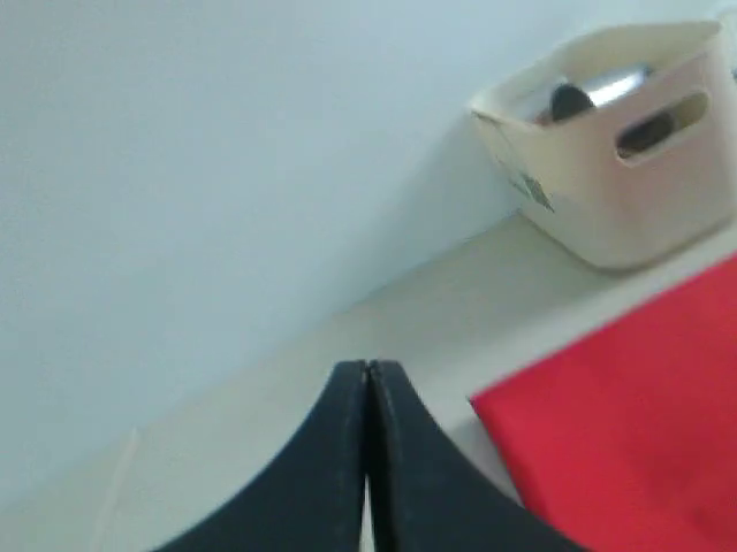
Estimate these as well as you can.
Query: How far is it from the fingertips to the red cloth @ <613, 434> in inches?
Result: ~11.4 inches.
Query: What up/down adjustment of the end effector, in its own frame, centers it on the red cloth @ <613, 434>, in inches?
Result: Down 6.2 inches.
